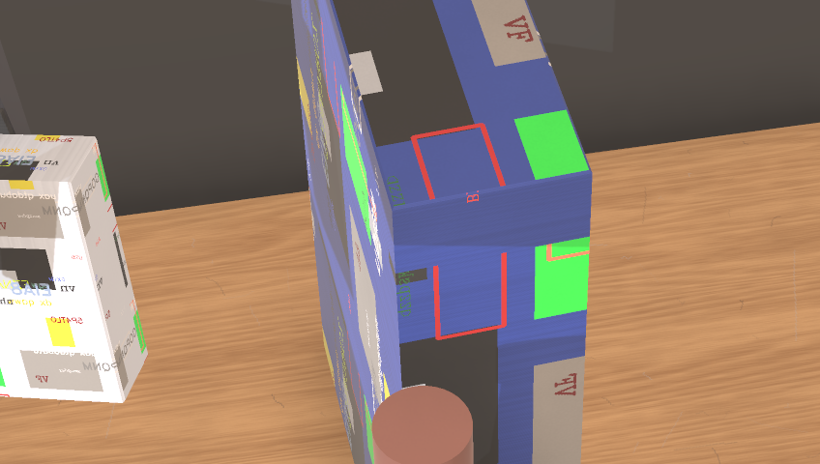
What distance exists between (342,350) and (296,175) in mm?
181

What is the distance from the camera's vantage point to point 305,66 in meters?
0.84

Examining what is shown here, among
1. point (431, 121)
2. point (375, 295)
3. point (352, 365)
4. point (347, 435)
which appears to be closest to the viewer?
point (431, 121)

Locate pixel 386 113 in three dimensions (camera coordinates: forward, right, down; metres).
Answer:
(0.680, -0.007, -0.035)

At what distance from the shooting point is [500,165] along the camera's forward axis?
0.66 m

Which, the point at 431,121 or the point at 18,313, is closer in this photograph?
the point at 431,121

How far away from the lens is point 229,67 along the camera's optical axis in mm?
1012

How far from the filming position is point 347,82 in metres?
0.71

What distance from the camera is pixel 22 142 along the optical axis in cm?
73.0

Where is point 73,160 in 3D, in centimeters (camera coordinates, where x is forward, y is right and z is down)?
(71.7, -10.5, -2.2)

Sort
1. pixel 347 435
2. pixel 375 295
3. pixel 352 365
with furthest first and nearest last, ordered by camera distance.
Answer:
pixel 347 435 → pixel 352 365 → pixel 375 295

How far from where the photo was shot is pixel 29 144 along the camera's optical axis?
28.68 inches

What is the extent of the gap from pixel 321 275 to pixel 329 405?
66 mm

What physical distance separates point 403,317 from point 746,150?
41.2cm

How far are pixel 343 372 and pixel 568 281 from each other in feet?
0.79

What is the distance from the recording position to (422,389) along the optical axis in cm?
68.9

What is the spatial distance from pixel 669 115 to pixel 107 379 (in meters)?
0.41

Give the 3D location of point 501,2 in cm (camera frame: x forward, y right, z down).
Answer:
(71.0, 2.8, -7.1)

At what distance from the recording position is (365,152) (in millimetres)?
696

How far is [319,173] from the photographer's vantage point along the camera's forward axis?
2.829 feet

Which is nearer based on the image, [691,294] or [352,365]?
[352,365]

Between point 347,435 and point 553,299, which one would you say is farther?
point 347,435

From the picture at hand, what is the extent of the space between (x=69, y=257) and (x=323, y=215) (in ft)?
0.56
